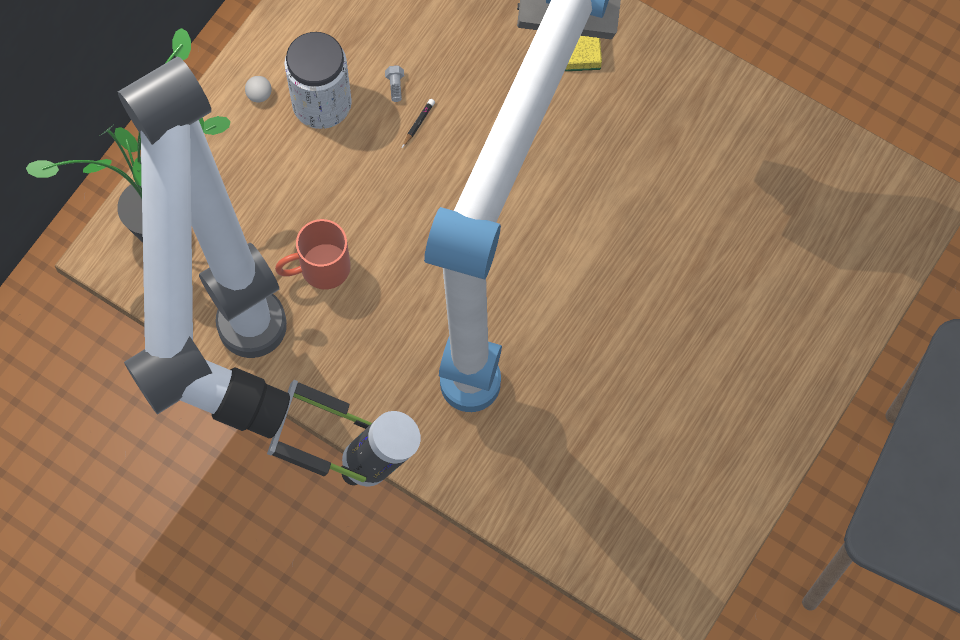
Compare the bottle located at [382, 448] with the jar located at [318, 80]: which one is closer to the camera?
the bottle

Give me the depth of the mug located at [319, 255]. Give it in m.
approx. 2.95 m

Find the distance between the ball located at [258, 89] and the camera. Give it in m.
approx. 3.00 m

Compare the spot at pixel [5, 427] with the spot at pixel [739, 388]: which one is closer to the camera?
the spot at pixel [739, 388]

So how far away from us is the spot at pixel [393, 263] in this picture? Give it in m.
approx. 2.95 m

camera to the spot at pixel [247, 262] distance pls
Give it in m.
approx. 2.68 m

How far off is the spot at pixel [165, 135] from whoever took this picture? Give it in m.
approx. 2.36 m

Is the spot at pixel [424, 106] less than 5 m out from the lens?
yes

